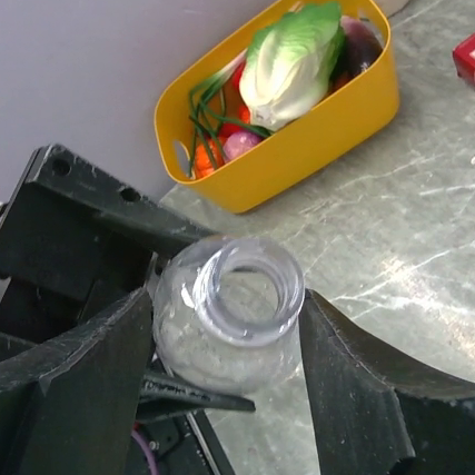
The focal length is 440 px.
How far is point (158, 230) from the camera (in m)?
0.204
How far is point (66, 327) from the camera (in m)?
0.214
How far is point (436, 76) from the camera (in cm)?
55.5
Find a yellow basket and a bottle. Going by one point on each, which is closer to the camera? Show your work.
Yellow basket: pixel (349, 115), depth ≈ 50.5 cm
Bottle: pixel (204, 312), depth ≈ 14.3 cm
Depths: 14.3 < 50.5
Closer: bottle
